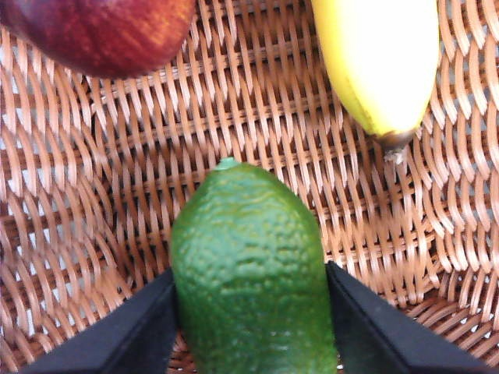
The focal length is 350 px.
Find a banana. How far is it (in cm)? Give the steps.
Pixel: (382, 62)
Edge pixels: (330, 81), (434, 81)
Apparent size = 434 - 330 = 104 px
Actual size ≈ 3.3 cm
Distance = focal length × actual size / apparent size = 350 × 3.3 / 104 = 11.1 cm
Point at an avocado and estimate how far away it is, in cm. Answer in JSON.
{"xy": [253, 273], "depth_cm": 9.0}
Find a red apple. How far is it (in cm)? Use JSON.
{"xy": [102, 31], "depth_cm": 10.4}
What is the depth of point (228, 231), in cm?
9.3
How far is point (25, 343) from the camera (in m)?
0.113
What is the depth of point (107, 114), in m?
0.153
